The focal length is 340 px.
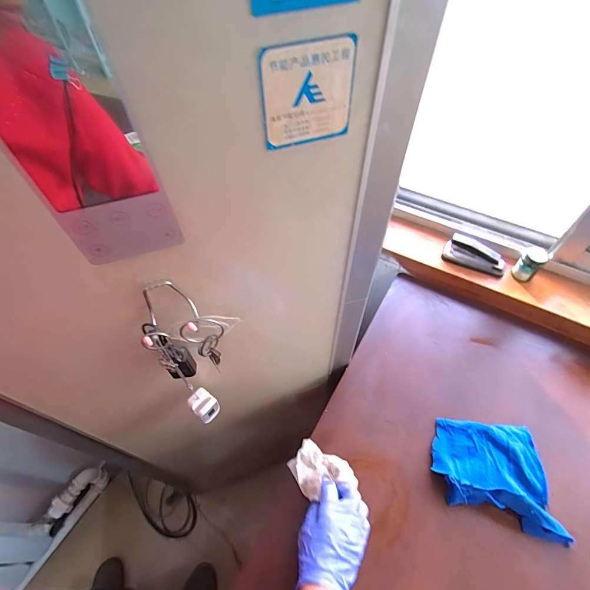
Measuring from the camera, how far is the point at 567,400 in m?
0.63

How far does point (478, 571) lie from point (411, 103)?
0.61 meters

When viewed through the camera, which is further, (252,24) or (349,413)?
(349,413)

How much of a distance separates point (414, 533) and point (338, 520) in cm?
14.2

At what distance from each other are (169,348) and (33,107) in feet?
1.12

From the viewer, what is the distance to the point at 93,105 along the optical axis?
456mm

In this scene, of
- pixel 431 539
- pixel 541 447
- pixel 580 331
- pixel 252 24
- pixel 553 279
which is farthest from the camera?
pixel 553 279

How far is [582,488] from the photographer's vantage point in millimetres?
540

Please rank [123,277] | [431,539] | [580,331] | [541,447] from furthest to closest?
[580,331]
[541,447]
[431,539]
[123,277]

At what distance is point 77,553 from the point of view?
44.40 inches

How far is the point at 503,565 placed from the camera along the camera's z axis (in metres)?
0.48

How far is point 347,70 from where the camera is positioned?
0.23 meters

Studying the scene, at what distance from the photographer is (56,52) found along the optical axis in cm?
40.3

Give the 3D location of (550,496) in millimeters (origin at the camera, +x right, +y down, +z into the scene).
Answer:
(410, 323, 538)

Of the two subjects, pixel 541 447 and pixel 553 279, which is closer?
pixel 541 447

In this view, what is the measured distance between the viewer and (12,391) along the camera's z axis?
369 mm

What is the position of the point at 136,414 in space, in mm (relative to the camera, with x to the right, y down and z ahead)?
(-247, 186, 523)

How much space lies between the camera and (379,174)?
1.013ft

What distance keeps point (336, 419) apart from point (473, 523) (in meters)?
0.25

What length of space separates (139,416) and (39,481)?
0.69 meters

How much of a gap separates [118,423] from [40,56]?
50.2 cm

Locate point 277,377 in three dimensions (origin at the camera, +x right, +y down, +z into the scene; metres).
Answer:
(-0.031, 0.148, 0.604)

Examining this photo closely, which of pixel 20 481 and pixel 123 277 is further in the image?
pixel 20 481
